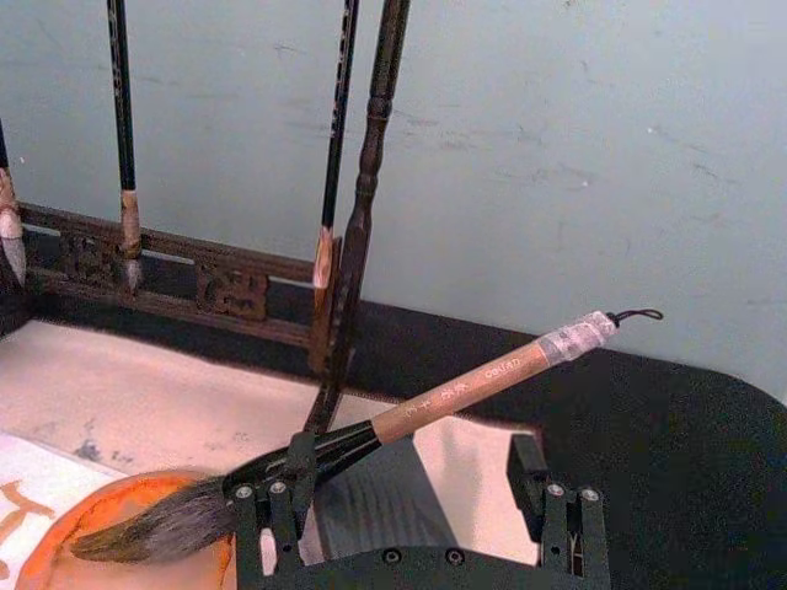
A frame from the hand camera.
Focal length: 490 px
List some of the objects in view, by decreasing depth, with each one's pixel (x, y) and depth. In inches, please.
1. dark wooden brush rack: [70, 255]; 12.5 in
2. beige felt mat: [123, 405]; 12.3 in
3. large calligraphy brush: [130, 247]; 11.6 in
4. large calligraphy brush: [322, 267]; 11.1 in
5. large calligraphy brush: [199, 515]; 8.3 in

